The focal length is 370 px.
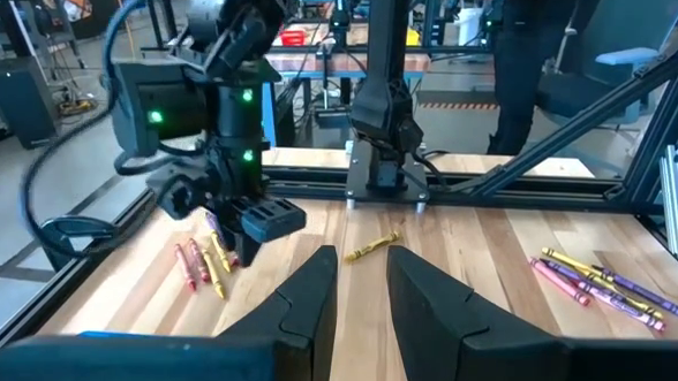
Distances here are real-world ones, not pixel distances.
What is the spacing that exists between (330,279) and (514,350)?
0.04 m

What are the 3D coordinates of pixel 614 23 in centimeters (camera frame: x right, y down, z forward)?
(146.1, -88.8, 201.7)

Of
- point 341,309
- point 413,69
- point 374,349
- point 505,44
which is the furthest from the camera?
point 505,44

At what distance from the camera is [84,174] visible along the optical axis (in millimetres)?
2486

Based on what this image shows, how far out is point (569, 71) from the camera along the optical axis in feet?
7.85

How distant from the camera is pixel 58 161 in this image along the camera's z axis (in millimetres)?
2642

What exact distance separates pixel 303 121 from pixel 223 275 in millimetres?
2316

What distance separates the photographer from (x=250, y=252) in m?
0.41

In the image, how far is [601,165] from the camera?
2460mm

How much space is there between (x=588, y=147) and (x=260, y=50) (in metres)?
3.02

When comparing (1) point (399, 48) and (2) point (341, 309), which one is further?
(1) point (399, 48)

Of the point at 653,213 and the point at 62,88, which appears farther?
the point at 62,88

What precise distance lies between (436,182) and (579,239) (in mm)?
211

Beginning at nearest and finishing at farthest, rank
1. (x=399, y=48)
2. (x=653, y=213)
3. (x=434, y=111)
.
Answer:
1. (x=399, y=48)
2. (x=653, y=213)
3. (x=434, y=111)

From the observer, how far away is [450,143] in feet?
9.23

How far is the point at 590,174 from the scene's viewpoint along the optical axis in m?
0.65

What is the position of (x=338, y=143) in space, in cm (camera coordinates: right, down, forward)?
(-0.5, -31.7, 253.9)

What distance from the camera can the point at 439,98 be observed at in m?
3.56

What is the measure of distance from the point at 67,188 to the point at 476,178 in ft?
8.56

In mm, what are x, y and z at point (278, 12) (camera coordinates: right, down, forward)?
(-53, -156, 328)

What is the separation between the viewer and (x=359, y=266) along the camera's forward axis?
46.4 cm

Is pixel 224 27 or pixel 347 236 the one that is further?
pixel 347 236

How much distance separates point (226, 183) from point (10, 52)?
168.84 inches
